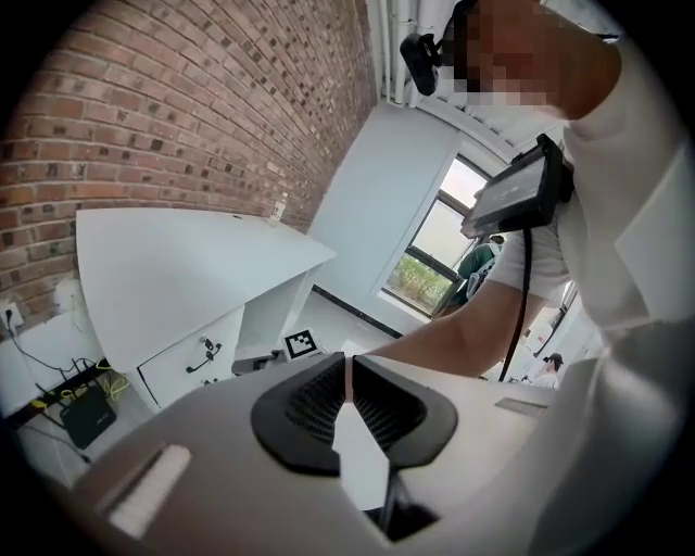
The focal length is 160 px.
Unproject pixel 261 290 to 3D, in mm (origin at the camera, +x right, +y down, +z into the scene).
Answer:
(-219, 40, 391)

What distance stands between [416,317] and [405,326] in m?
0.186

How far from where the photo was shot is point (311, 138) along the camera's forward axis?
42.03 inches

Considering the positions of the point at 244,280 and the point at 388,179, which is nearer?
the point at 244,280

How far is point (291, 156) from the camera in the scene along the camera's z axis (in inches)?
40.36

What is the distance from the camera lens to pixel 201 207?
0.634 meters

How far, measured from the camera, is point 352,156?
1737 mm

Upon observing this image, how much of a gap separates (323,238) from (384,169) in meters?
1.117

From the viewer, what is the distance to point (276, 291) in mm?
1025

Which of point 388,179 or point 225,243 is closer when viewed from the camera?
point 225,243

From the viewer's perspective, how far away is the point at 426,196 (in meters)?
1.693

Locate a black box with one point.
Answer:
[87, 413]

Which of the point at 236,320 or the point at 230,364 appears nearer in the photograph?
the point at 236,320

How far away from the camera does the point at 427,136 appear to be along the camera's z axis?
4.972ft

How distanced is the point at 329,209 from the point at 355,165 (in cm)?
61.8

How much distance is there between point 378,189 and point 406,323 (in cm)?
172.0

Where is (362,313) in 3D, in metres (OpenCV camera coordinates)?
(0.199, 0.510, 2.138)

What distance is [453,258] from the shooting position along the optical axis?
82.64 inches
